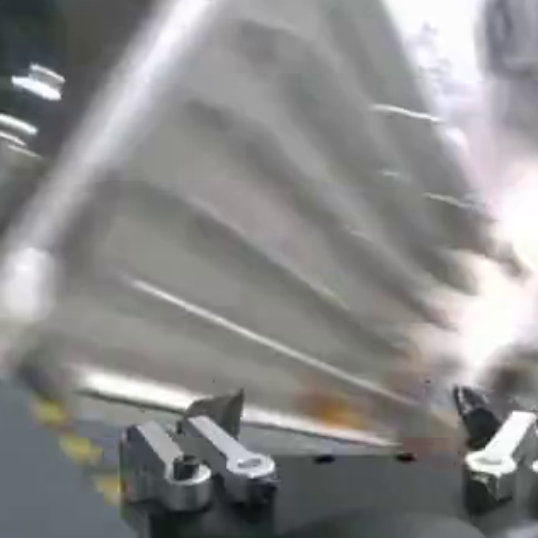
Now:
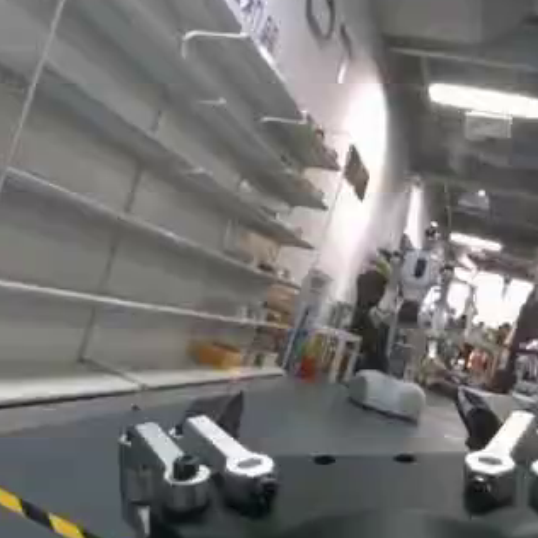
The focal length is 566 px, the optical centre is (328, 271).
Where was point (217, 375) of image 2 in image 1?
[323, 429]
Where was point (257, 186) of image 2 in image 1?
[411, 256]
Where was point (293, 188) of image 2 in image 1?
[449, 266]
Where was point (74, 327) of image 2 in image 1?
[210, 348]
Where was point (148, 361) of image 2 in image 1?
[266, 397]
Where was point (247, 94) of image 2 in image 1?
[425, 170]
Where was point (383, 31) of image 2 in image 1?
out of view
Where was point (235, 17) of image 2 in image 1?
[431, 101]
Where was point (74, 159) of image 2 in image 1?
[253, 199]
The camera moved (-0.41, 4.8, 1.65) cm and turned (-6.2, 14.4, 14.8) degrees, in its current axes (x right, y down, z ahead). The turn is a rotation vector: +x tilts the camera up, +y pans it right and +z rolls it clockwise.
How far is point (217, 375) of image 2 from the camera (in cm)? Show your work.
Match in image 1: (323, 429)
Lens distortion: small
Corrected for the turn = (323, 429) rotated by (6.2, -14.4, -14.8) degrees = (214, 383)
Shift in y = 383 - 375 = 8 px, too small to triangulate
Depth by eye ~ 333.0 cm
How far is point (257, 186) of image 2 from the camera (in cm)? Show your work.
Match in image 1: (411, 256)
Lens distortion: small
Corrected for the turn = (411, 256) rotated by (6.2, -14.4, -14.8) degrees = (255, 192)
Shift in y = 192 - 186 = 6 px, too small to triangulate
Depth by eye ~ 372.9 cm
